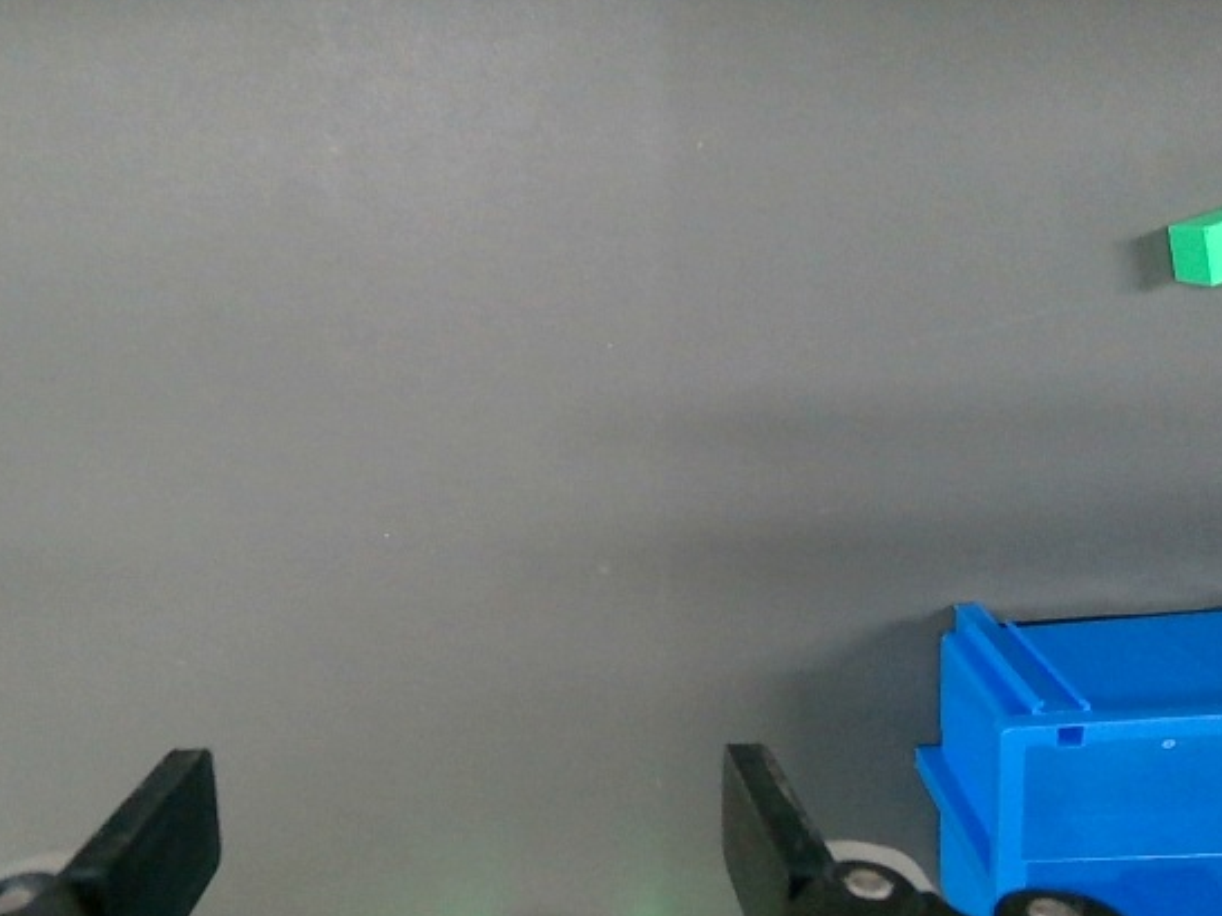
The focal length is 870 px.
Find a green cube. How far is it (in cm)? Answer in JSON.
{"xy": [1203, 242], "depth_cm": 49.4}
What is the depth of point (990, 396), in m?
0.561
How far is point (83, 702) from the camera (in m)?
0.704
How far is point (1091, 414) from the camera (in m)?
0.557
